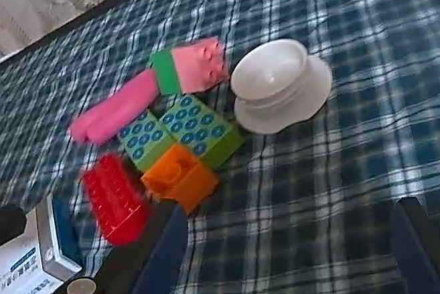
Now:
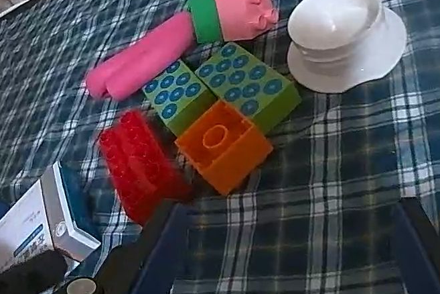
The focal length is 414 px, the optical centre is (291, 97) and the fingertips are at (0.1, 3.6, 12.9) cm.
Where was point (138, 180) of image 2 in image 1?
[114, 210]
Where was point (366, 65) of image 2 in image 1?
[295, 109]
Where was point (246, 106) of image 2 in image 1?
[197, 148]
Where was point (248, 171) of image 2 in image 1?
[199, 200]
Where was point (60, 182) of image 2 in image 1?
[52, 213]
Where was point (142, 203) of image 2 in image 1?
[119, 230]
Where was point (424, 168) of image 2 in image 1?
[337, 192]
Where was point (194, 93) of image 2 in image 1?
[158, 138]
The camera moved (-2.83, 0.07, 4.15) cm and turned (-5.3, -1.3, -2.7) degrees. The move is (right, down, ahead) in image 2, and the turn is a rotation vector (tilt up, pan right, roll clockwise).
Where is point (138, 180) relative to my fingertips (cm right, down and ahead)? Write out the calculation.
In image 1: (114, 210)
Lens distortion: too large to triangulate
Depth by eye ≈ 18.5 cm
Right of the camera ≈ -7.3 cm
Down from the camera ≈ 3.9 cm
From the fingertips = (right, down, depth) − fingertips = (-7.3, 3.9, 18.5) − (0.1, 3.6, 12.9) = (-7.4, 0.3, 5.6) cm
Is that point where the fingertips would close? no
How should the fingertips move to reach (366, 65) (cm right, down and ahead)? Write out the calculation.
In image 1: (295, 109)
Lens distortion: small
Without the rotation = (295, 109) rotated by (5.3, 1.3, 2.7) degrees = (305, 71)
Disparity in x = 305 − 366 = -61 px
Pixels from centre = 305 − 291 = 14 px
Depth = (focal length × move right − pixels from centre × move ahead) / disparity = (414 × (-2.83) − 14 × 4.15) / (-61) = (-1171.62 − 58.1) / (-61) = -1229.72 / (-61) = 20.2 cm
Right of the camera = (x − centre x) × depth / focal length = (366 − 291) × 20.2 / 414 = 3.7 cm
Down from the camera = (y − centre y) × depth / focal length = (65 − 97) × 20.2 / 414 = -1.6 cm
From the fingertips = (right, down, depth) − fingertips = (3.7, -1.6, 20.2) − (0.1, 3.6, 12.9) = (3.6, -5.2, 7.3) cm
Is that point where the fingertips would close? no
